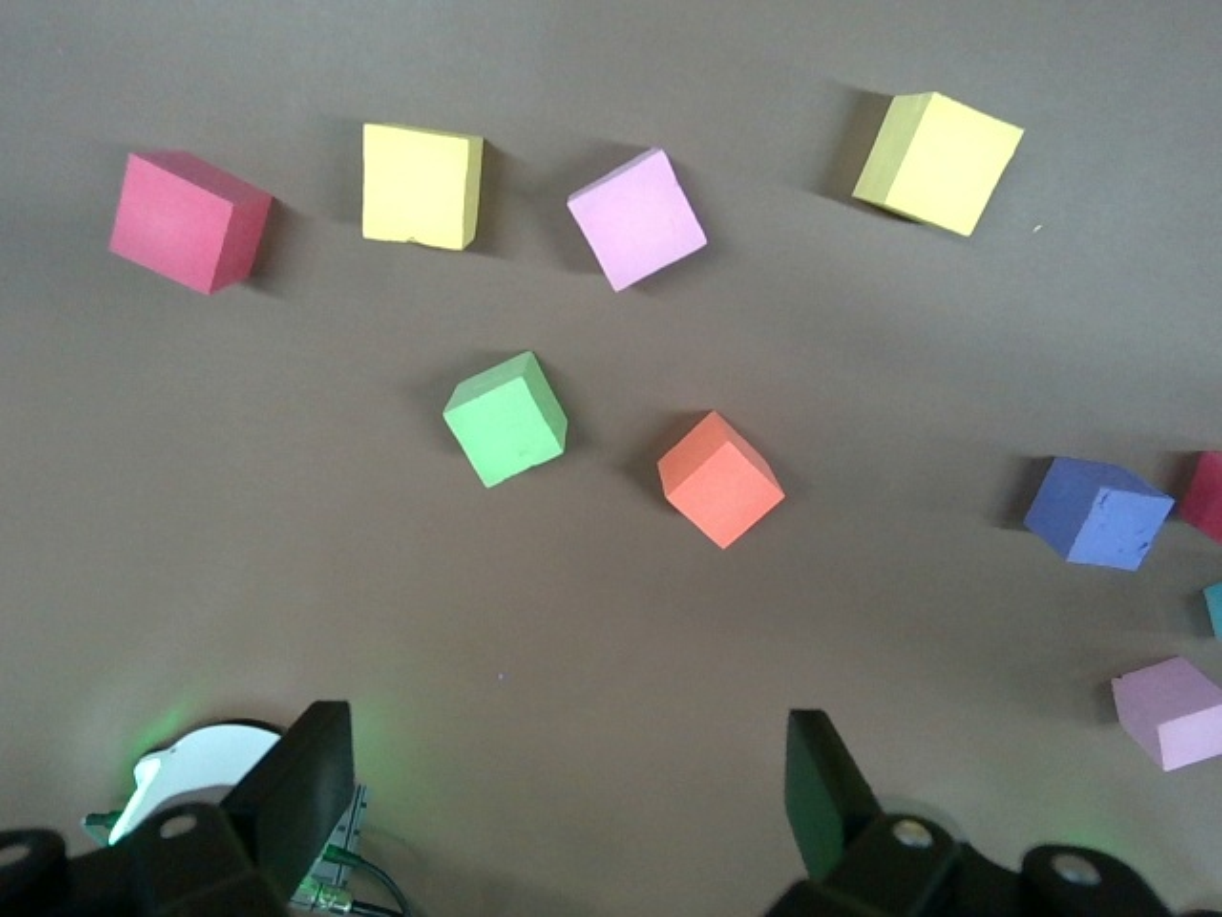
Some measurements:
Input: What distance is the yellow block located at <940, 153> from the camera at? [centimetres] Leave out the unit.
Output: 42.6
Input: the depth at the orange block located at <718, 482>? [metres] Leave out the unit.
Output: 0.509
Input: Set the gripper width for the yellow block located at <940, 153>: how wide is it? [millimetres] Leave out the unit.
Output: 81
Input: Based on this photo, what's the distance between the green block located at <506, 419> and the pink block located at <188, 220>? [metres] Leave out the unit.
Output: 0.218
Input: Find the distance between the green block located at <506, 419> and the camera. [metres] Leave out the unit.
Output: 0.485
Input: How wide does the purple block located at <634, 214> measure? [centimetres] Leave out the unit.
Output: 6.0
